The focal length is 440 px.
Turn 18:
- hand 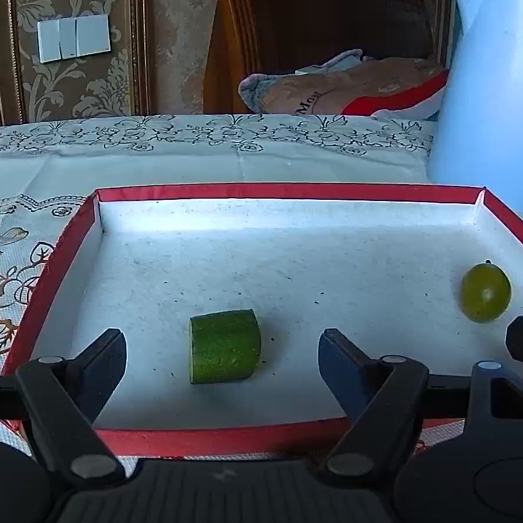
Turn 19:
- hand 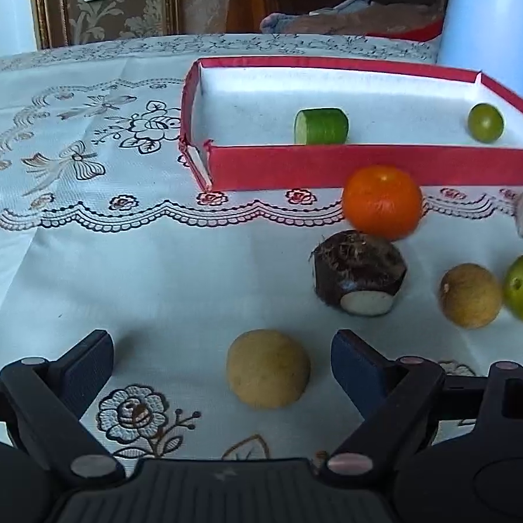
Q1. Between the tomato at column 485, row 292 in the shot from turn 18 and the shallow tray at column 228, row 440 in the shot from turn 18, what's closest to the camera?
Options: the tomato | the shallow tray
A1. the shallow tray

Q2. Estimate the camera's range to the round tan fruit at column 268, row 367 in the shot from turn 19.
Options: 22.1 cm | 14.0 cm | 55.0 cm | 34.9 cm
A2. 14.0 cm

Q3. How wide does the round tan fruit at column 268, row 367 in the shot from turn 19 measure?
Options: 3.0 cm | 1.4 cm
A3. 3.0 cm

